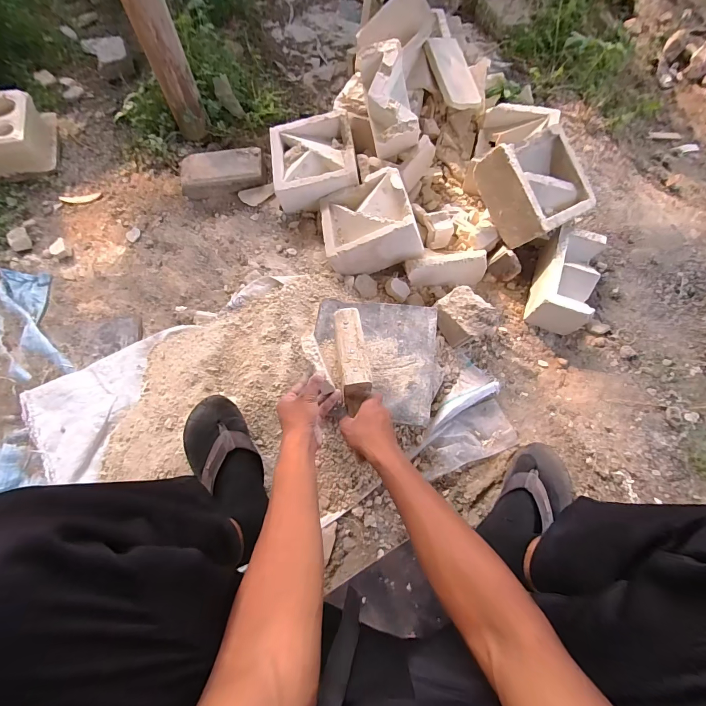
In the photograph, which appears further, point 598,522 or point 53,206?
point 53,206

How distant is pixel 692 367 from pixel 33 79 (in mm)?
1995

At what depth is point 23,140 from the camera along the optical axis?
985mm

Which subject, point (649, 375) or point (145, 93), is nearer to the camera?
point (649, 375)

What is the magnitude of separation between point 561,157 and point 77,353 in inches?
44.89

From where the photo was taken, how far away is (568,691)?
0.258 metres

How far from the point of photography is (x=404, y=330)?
723 millimetres

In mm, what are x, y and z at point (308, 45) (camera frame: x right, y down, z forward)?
(-152, -1042, 1214)

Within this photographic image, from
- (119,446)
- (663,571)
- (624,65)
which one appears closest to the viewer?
(663,571)

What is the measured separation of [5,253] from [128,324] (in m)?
0.432

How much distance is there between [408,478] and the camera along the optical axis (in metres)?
0.454

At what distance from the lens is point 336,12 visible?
127.9cm

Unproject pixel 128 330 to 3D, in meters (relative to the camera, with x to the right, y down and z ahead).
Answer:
(-0.514, -0.051, 0.818)

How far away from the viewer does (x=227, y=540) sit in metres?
0.427

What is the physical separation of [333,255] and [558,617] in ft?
2.246

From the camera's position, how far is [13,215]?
979 mm

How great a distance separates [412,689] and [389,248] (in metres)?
0.704

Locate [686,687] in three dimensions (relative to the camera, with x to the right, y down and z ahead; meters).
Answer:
(0.245, 0.246, 0.263)

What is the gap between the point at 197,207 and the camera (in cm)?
94.9

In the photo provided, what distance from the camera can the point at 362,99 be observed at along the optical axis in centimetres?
89.9

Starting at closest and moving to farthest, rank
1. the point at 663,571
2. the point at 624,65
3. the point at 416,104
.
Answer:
1. the point at 663,571
2. the point at 416,104
3. the point at 624,65

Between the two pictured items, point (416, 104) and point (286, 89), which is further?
point (286, 89)

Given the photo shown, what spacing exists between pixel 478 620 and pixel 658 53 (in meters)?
2.016
